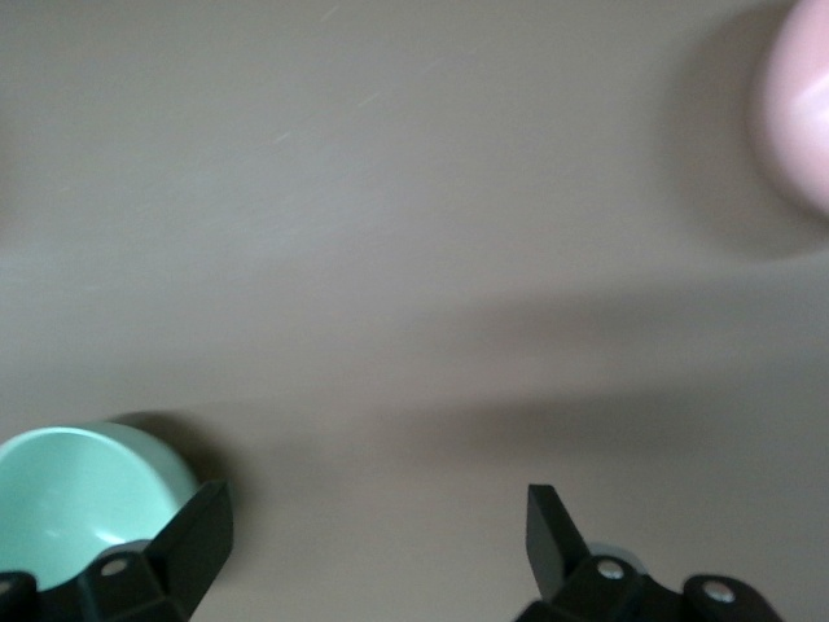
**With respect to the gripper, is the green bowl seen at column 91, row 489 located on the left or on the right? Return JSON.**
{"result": "left"}

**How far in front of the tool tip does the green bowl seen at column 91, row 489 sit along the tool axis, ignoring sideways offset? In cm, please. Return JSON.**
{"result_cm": 16}

